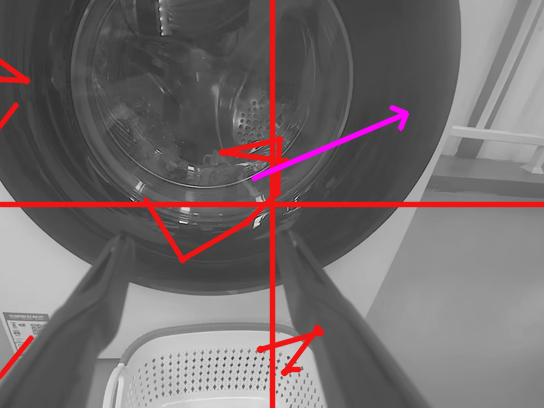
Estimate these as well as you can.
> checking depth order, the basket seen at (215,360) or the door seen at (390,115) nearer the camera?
door
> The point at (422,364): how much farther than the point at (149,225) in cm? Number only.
31.6
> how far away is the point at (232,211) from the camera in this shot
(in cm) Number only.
45.7
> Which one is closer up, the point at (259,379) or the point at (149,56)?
point at (149,56)
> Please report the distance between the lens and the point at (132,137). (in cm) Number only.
40.2
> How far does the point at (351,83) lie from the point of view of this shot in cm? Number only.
39.0
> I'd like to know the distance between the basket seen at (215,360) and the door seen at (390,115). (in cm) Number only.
45.5
